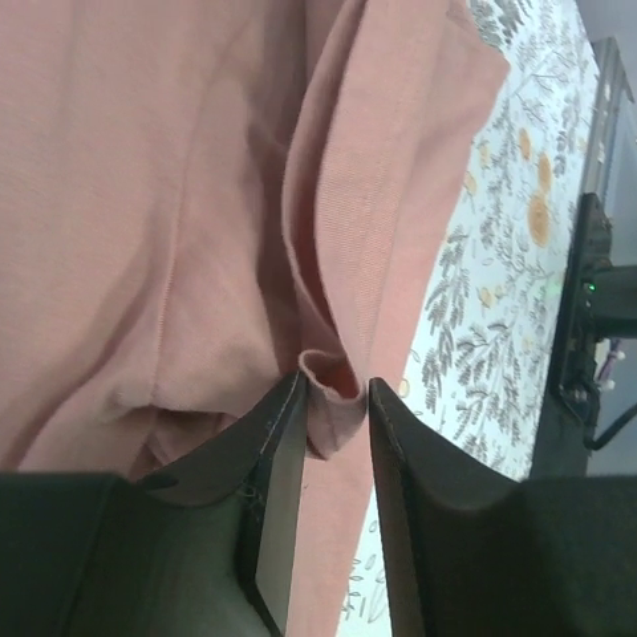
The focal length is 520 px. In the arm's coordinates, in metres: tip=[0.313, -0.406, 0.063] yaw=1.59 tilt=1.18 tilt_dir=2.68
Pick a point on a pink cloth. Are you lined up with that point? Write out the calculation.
Pink cloth: at (126, 153)
Spot straight below the gripper: (328, 385)
Gap right in the picture: about -0.049 m
Gap up in the picture: about 0.063 m
Picture right, in the arm's axes = (cos(yaw), sin(yaw)) = (cos(1.59), sin(1.59)) = (-0.019, 1.000)
Picture up, in the arm's axes = (-sin(yaw), cos(yaw)) = (-1.000, -0.019)
Move = gap right * picture right + gap up * picture up = -0.049 * (-0.019, 1.000) + 0.063 * (-1.000, -0.019) = (-0.062, -0.050) m
Goal = tip + move = (0.313, -0.406) + (-0.062, -0.050) = (0.251, -0.456) m
Length of the move = sqrt((-0.062)^2 + (-0.050)^2) = 0.080 m
Lined up (within 0.02 m)? 0.080 >= 0.02, so no
